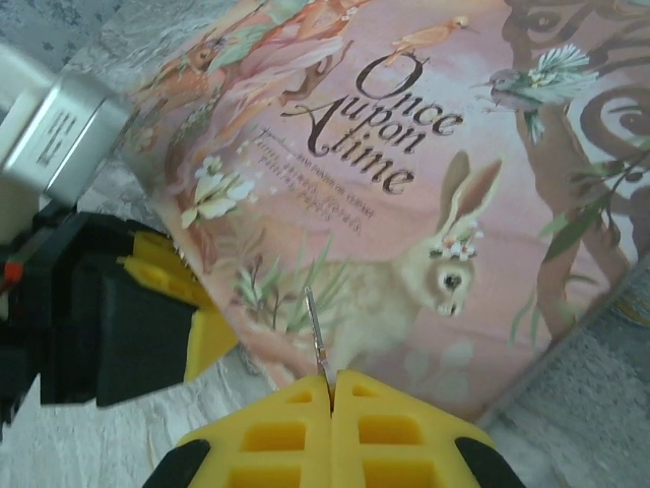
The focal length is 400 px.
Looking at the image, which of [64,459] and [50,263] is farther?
[64,459]

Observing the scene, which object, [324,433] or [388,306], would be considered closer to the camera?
[324,433]

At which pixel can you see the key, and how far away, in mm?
[316,329], 123 mm

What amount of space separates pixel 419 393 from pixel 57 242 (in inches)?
5.70

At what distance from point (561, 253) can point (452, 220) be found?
0.103ft

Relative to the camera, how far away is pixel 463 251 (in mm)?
119

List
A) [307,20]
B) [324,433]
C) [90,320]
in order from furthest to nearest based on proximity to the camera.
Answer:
[307,20], [90,320], [324,433]

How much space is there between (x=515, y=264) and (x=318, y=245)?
0.206 feet

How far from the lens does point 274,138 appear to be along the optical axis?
0.563ft

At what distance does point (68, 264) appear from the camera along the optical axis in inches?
6.01

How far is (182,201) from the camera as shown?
0.576 feet

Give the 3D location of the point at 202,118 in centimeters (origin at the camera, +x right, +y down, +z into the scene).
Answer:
(-6.2, -6.3, 19.8)

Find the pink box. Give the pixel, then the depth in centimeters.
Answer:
(427, 153), 13.9 centimeters

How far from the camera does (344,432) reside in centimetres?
6.5

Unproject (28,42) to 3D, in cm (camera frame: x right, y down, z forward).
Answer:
(-41.9, -28.5, 55.4)

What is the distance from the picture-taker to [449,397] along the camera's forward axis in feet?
0.335

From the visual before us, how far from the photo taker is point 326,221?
143 mm

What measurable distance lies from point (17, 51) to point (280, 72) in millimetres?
103

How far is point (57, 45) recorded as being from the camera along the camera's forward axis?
57.9 cm
